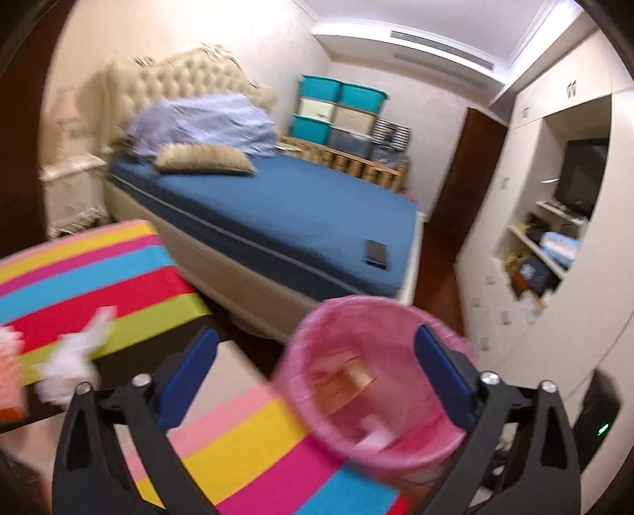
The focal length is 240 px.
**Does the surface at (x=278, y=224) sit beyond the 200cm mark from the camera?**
No.

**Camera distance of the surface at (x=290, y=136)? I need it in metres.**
Maybe 3.247m.

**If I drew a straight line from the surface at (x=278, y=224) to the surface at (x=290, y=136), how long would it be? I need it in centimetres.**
295.6cm

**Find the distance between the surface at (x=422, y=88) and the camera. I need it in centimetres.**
It's 286.9cm away.

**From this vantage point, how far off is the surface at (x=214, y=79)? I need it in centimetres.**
It's 164.4cm away.

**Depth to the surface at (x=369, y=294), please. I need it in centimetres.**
Its depth is about 70.5cm.

